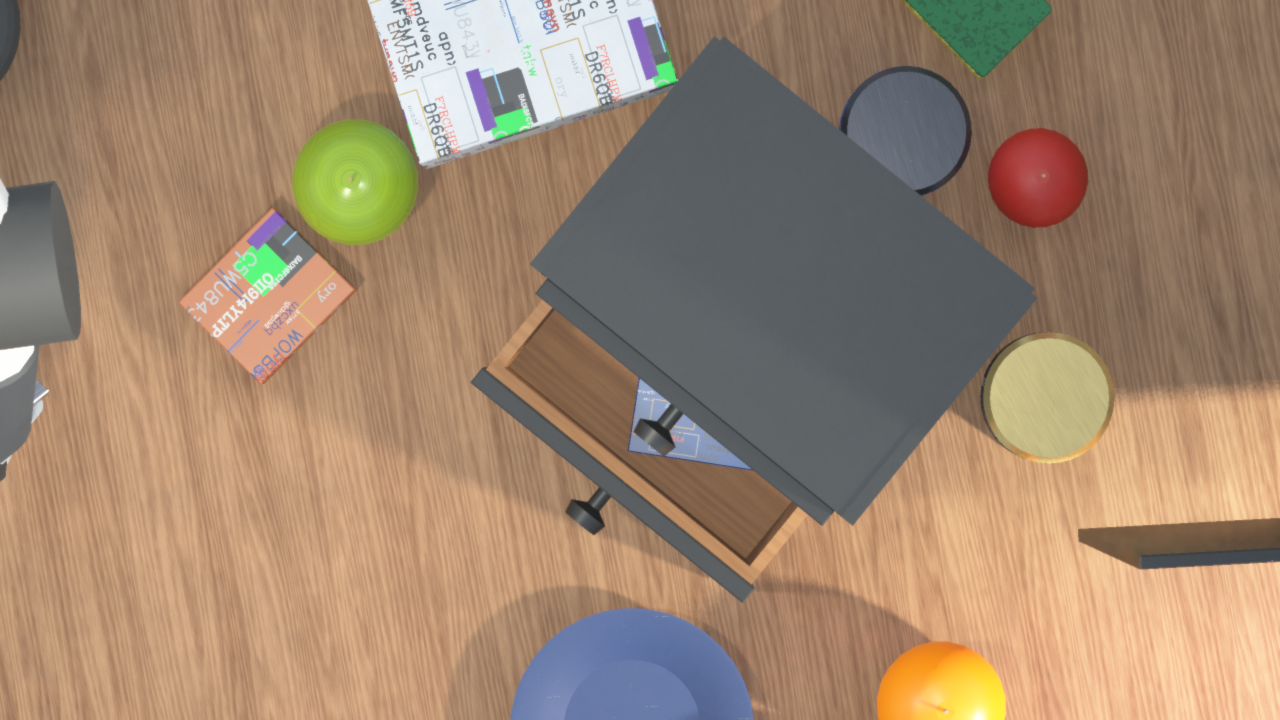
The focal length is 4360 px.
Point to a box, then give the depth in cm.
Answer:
(267, 296), 282.6 cm

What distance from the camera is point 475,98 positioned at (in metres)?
2.76

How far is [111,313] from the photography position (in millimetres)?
2854

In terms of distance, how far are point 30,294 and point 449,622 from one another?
527 mm

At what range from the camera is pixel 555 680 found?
2844 mm

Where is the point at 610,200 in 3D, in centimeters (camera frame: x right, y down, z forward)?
(-1.7, -9.4, 256.5)

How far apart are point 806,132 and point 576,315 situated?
173 millimetres

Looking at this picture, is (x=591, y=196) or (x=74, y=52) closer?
(x=591, y=196)

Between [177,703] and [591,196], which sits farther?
[177,703]

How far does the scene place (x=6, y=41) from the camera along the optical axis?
281.9 cm

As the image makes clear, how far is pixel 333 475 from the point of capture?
285.4cm

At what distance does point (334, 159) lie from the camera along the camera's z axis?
2.78m

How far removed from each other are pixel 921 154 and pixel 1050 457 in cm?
21.3

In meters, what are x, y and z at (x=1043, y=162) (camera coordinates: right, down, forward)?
(0.259, -0.127, 2.795)

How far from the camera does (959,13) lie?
9.277 feet

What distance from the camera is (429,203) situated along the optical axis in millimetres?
2853

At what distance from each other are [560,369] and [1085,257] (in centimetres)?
35.2
